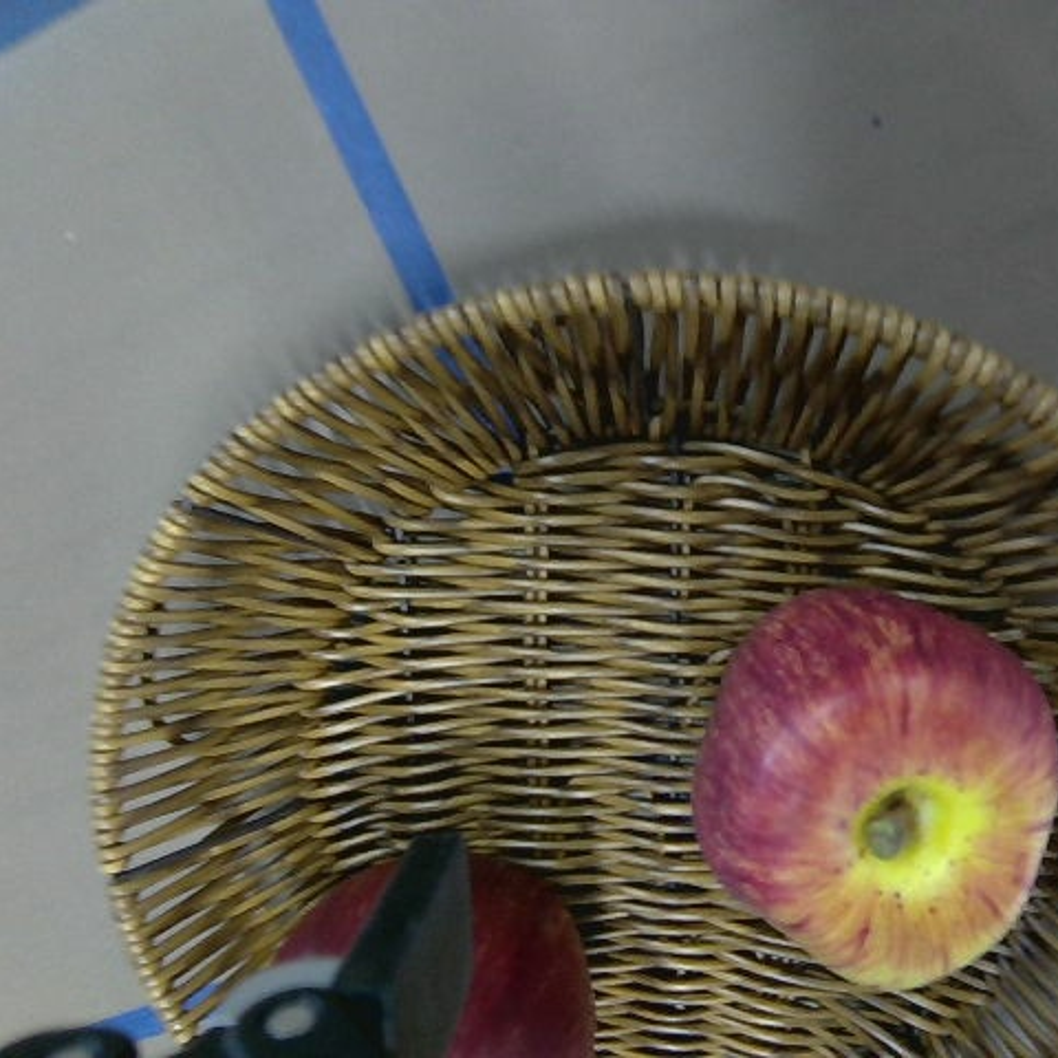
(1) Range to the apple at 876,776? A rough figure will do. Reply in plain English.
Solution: The apple at 876,776 appears at a camera distance of 17 centimetres.
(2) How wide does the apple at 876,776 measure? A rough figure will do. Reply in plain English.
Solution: To grasp the apple at 876,776, the gripper must open about 6 centimetres.
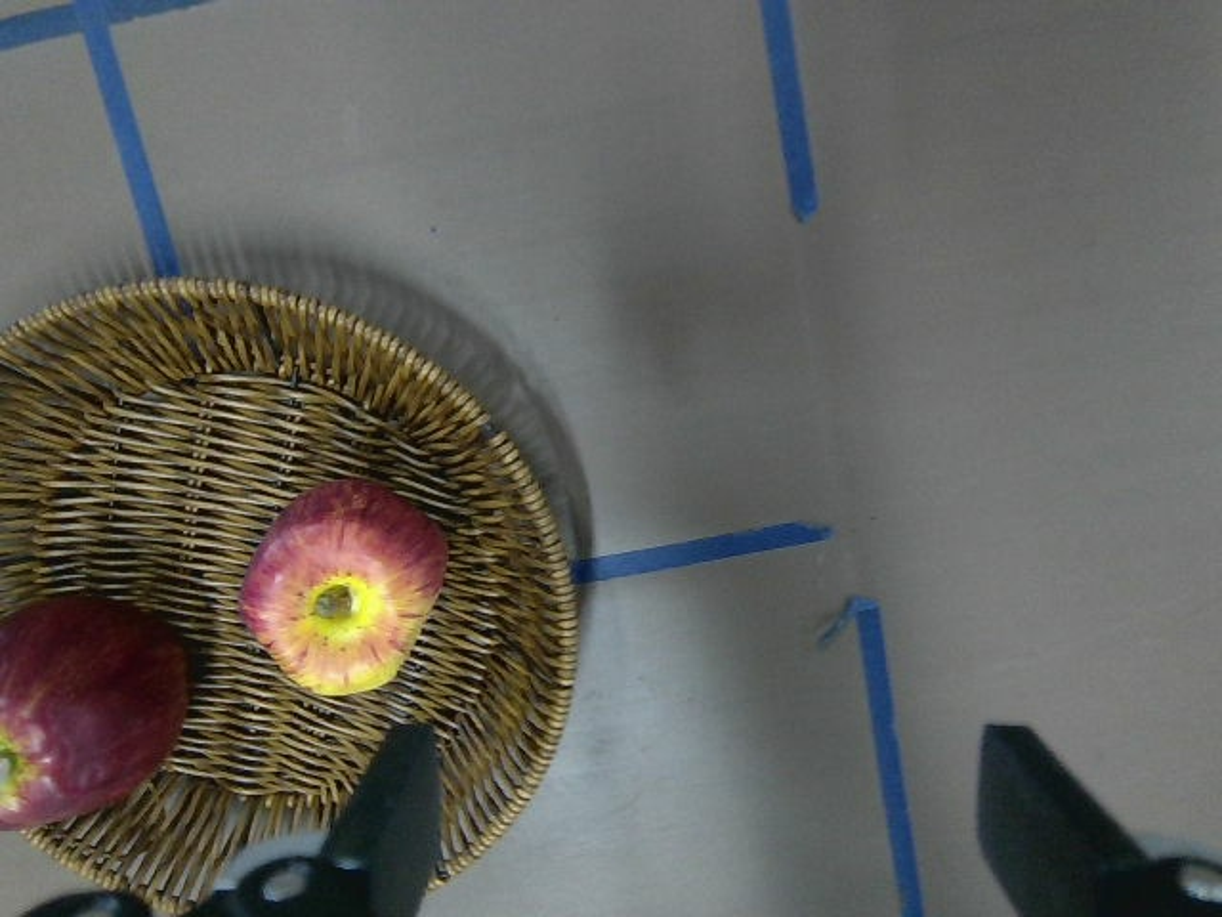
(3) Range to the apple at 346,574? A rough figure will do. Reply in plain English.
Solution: The apple at 346,574 appears at a camera distance of 29 centimetres.
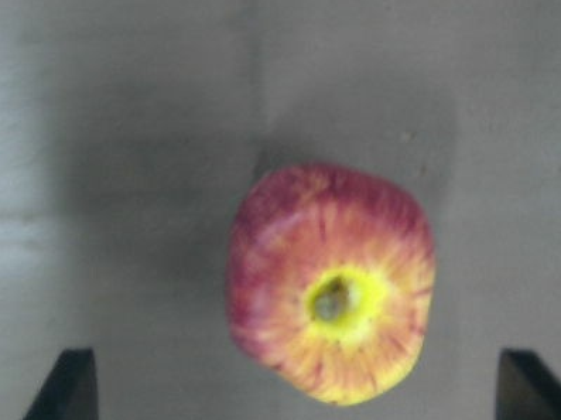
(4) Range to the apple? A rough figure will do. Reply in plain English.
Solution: The apple appears at a camera distance of 17 centimetres.
